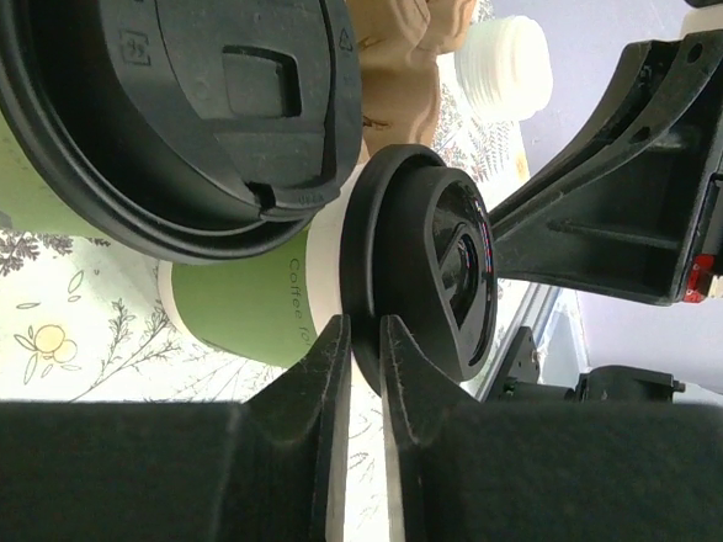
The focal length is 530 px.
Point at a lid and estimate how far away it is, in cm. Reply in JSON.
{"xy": [171, 60], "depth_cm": 9.2}
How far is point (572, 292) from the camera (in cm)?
75.6
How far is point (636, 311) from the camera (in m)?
0.755
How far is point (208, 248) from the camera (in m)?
0.113
